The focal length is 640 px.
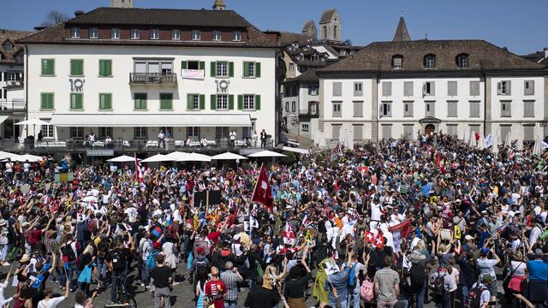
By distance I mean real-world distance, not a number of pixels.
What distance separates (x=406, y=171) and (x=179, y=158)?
1281 centimetres

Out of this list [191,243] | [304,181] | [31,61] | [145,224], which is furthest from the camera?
[31,61]

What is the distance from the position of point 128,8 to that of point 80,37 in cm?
546

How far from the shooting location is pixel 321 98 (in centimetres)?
6244

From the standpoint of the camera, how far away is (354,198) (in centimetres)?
2444

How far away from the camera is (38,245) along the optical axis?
18.1 m

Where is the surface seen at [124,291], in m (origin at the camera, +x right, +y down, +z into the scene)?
(-3.51, 3.23, 15.02)

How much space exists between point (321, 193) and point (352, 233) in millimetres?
9839

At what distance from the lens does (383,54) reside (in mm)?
63156

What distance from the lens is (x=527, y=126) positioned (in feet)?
199

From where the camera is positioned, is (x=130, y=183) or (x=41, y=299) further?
(x=130, y=183)

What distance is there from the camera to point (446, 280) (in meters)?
13.3

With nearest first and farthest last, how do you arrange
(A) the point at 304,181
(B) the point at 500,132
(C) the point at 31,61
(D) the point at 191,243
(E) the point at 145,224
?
(D) the point at 191,243, (E) the point at 145,224, (A) the point at 304,181, (C) the point at 31,61, (B) the point at 500,132

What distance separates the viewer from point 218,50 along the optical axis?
165 feet

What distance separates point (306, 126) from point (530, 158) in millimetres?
35084

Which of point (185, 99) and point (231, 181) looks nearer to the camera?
point (231, 181)

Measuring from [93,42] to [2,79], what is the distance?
21.2 meters

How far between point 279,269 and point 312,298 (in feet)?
3.96

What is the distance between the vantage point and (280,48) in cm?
5106

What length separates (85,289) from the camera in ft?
50.8

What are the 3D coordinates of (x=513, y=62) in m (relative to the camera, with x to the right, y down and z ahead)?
(22.66, -8.72, 60.53)

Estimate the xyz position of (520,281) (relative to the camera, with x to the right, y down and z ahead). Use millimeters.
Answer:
(5121, 2645, 13297)

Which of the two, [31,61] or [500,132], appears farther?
[500,132]
